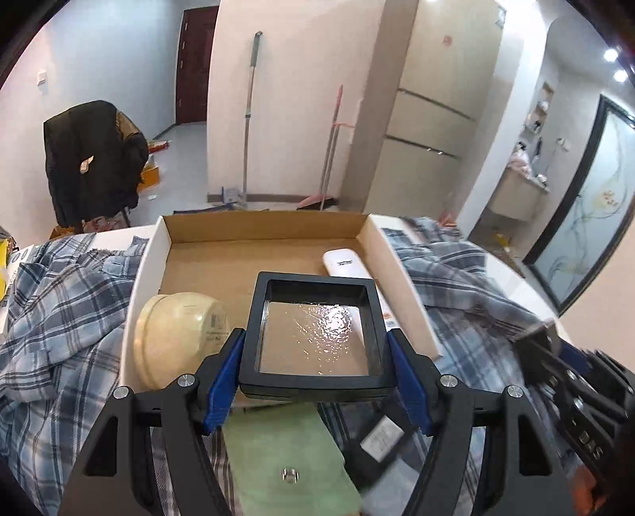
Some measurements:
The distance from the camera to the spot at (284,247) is 27.3 centimetres.
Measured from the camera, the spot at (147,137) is 228.5 centimetres away.
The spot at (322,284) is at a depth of 13.6 centimetres.
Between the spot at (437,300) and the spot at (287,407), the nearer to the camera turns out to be the spot at (287,407).
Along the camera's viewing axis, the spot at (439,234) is 34.4 centimetres out.
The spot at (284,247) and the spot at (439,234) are 23.9 centimetres apart.
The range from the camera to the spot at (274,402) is 14.9 centimetres.
